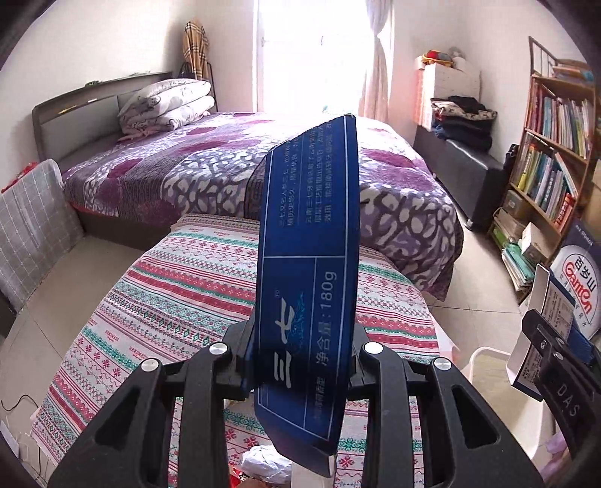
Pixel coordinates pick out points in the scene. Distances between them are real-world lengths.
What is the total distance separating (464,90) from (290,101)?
1819 mm

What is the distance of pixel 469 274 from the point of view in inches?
30.63

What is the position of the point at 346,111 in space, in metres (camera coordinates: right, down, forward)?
(0.548, -1.481, 2.147)

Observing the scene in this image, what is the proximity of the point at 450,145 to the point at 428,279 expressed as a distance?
4.256ft

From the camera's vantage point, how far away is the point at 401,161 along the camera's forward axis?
681mm

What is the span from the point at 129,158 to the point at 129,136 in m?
0.793

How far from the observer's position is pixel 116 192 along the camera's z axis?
0.646 meters

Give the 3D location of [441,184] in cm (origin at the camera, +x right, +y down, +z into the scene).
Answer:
(109.7, -48.5, 145.2)

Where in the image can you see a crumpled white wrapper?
(266, 464)

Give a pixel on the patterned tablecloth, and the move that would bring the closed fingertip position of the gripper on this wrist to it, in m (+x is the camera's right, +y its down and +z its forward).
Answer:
[180, 293], offset (-0.202, 0.043, 0.233)

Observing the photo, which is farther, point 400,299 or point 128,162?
point 128,162

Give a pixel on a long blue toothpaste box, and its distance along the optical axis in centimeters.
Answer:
[308, 270], 7.7 centimeters

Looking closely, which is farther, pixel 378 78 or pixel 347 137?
pixel 378 78

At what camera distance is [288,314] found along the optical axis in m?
0.079

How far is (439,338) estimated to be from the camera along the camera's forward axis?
313mm

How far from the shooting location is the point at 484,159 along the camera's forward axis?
90.9 centimetres

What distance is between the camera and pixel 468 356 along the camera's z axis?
0.508 meters

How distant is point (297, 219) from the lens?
82mm

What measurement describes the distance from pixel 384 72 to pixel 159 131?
206.7cm

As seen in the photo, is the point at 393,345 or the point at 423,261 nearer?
the point at 393,345
